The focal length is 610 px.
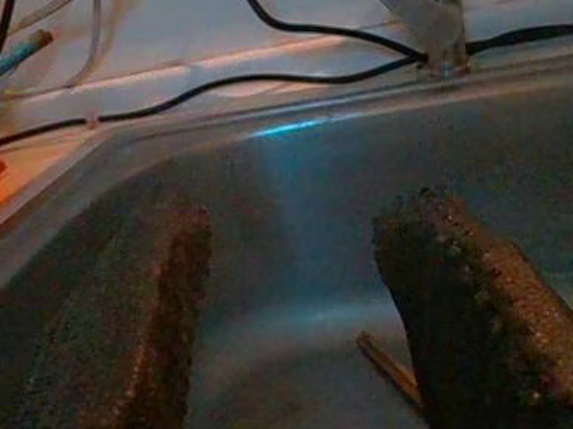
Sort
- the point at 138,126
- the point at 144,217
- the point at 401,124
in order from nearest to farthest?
the point at 144,217 → the point at 401,124 → the point at 138,126

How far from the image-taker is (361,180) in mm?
428

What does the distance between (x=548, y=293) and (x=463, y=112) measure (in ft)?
1.161

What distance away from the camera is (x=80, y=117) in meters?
0.518

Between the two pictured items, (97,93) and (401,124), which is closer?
(401,124)

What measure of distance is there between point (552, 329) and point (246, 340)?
0.386 meters

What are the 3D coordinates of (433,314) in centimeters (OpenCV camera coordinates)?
(2.0, 1.4, 8.6)

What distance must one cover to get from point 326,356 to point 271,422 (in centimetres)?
6.8

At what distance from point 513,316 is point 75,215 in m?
0.308

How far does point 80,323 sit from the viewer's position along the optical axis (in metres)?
0.066

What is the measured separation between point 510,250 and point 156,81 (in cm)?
46.6

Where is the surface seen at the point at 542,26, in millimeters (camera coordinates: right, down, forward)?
(194, -144, 459)

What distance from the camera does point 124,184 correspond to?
38.5 centimetres

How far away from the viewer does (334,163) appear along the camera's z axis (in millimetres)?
426

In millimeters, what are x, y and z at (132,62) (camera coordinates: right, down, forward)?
(-135, -134, 510)

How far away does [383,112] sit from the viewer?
415mm

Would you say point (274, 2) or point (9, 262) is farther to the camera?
point (274, 2)

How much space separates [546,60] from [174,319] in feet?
1.333

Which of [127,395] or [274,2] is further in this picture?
[274,2]

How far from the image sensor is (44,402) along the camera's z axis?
5.9cm

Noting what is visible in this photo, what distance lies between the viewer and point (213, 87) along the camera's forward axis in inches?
19.71

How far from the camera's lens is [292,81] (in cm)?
48.7

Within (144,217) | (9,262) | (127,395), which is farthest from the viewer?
(9,262)
